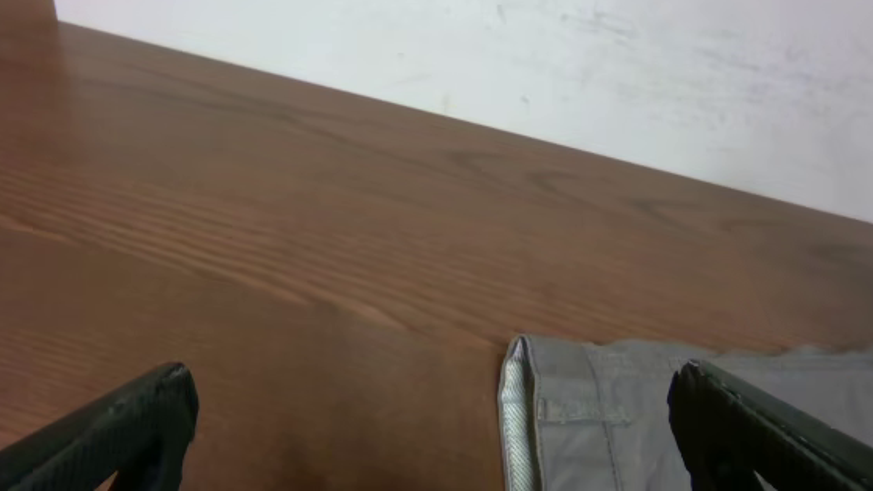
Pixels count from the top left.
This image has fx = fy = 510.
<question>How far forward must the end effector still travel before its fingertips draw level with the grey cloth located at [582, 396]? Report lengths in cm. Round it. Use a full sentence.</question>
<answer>Along where the gripper points, the separation between its tips and the grey cloth located at [582, 396] is 15 cm.</answer>
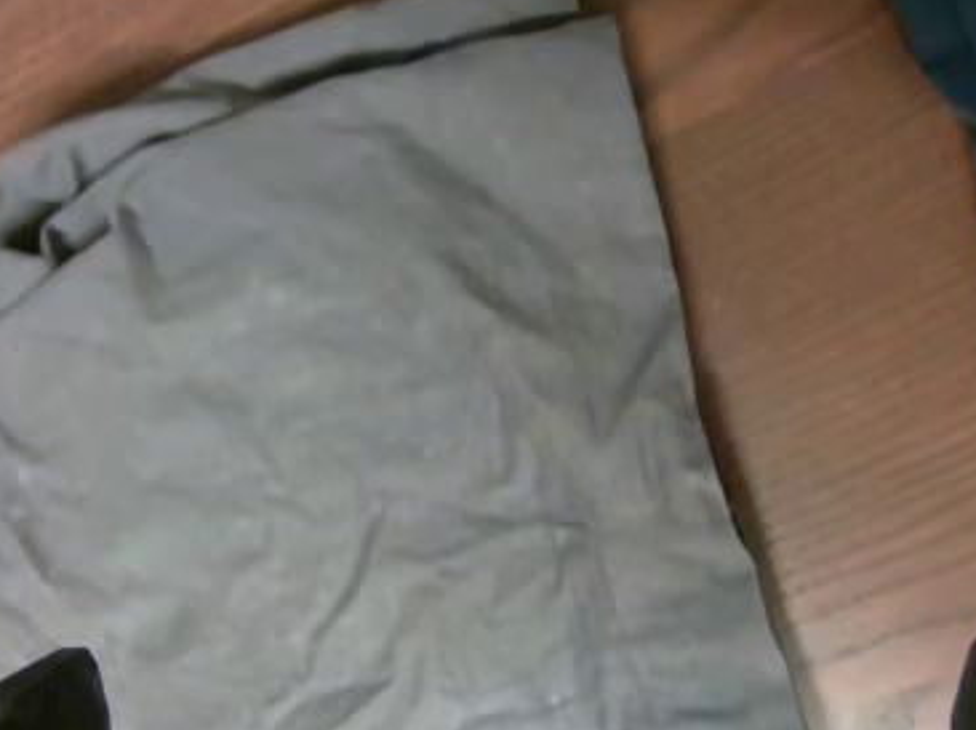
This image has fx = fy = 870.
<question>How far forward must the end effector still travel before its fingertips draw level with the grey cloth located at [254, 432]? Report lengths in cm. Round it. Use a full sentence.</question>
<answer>Along where the gripper points, the separation between its tips and the grey cloth located at [254, 432] is 18 cm.</answer>
